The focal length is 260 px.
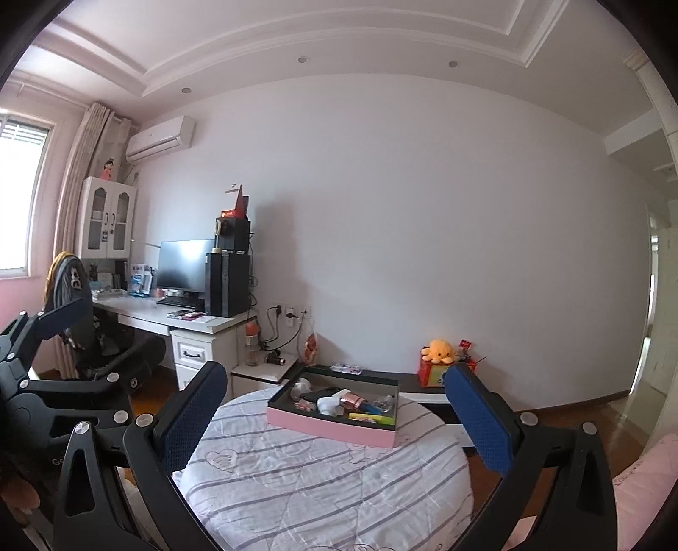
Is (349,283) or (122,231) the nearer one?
(349,283)

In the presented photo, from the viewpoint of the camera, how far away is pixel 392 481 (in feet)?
1.168

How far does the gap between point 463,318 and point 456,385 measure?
1.631 m

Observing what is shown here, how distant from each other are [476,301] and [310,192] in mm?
1293

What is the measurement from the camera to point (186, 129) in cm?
165.3

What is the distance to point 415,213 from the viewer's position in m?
1.537

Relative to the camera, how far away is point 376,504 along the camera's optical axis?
303 millimetres

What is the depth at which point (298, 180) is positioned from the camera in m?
1.636

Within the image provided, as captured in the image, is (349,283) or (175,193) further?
(175,193)

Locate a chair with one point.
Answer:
(72, 297)

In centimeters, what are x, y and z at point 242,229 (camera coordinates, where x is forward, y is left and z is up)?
(151.4, 56.4, 37.4)

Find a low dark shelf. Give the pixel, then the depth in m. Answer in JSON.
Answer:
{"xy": [407, 379], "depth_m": 1.503}

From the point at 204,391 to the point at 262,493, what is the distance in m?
0.364

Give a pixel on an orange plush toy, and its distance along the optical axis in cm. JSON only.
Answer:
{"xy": [439, 350], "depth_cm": 138.1}

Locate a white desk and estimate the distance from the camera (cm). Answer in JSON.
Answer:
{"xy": [187, 322], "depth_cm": 122.7}

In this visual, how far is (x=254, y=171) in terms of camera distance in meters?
1.683

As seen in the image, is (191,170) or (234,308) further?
(191,170)

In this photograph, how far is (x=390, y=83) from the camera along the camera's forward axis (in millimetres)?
1477

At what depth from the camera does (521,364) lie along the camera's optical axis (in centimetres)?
147.2

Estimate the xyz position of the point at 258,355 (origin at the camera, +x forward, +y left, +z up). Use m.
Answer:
(1.510, 0.458, -0.393)

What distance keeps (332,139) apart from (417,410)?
1.680 m
